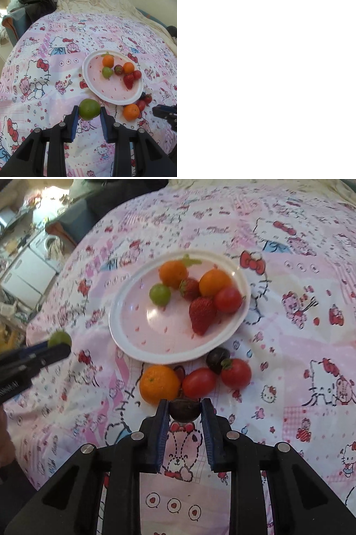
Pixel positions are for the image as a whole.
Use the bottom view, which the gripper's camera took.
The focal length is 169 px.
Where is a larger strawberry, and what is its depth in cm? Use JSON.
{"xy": [202, 314], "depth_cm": 19.0}
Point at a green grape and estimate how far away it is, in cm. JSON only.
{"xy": [159, 295], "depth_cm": 22.0}
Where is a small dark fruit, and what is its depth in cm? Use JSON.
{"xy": [185, 410], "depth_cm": 11.8}
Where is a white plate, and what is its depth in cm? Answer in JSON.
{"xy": [126, 340], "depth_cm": 21.1}
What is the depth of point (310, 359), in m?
0.141
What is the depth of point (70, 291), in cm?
29.7
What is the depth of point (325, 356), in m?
0.138
